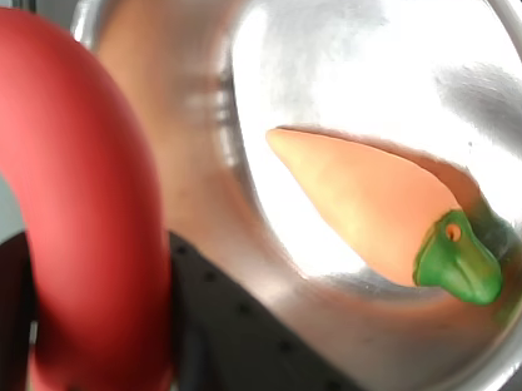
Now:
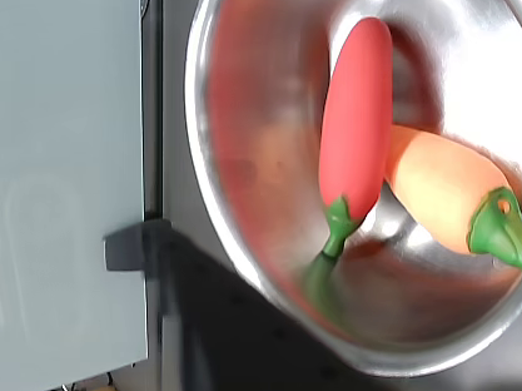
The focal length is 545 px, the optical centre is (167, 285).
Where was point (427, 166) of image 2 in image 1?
[359, 186]
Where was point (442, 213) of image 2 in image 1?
[381, 243]
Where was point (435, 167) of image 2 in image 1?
[368, 188]
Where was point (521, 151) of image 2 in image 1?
[469, 159]
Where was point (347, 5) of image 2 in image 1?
out of view
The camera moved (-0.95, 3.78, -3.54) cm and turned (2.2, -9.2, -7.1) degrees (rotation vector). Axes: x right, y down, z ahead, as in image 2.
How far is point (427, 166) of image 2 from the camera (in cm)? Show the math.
In image 1: (359, 186)
Lens distortion: too large to triangulate
Depth ~ 23.7 cm
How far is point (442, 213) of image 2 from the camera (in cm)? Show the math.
In image 1: (381, 243)
Lens distortion: too large to triangulate
Depth ~ 22.9 cm
